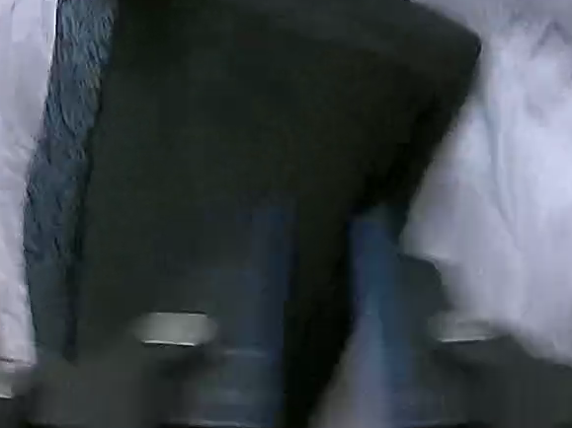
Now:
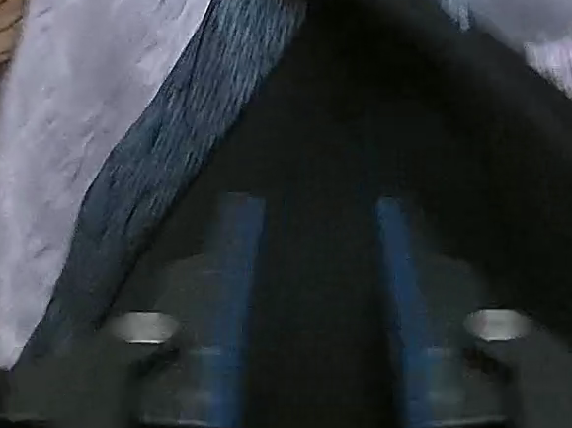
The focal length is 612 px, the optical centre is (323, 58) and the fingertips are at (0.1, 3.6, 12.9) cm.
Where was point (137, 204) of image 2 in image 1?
[57, 210]
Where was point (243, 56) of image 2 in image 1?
[85, 50]
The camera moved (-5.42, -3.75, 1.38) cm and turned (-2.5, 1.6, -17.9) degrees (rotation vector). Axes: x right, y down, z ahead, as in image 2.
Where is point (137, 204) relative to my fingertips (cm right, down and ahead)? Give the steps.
In image 1: (57, 210)
Lens distortion: too large to triangulate
Depth: about 19.6 cm
Right of the camera: about -6.3 cm
Down from the camera: about 5.0 cm
Offset = (right, down, depth) - fingertips = (-6.3, 5.0, 19.6) - (0.1, 3.6, 12.9) = (-6.4, 1.4, 6.7) cm
Would the fingertips close on that exact spot? no
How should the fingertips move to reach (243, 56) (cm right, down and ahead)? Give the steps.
In image 1: (85, 50)
Lens distortion: too large to triangulate
Depth: about 17.6 cm
Right of the camera = (x - centre x) * depth / focal length = (243 - 323) * 17.6 / 612 = -2.3 cm
Down from the camera = (y - centre y) * depth / focal length = (56 - 58) * 17.6 / 612 = -0.1 cm
Offset = (right, down, depth) - fingertips = (-2.3, -0.1, 17.6) - (0.1, 3.6, 12.9) = (-2.4, -3.7, 4.7) cm
Would the fingertips close on that exact spot? no
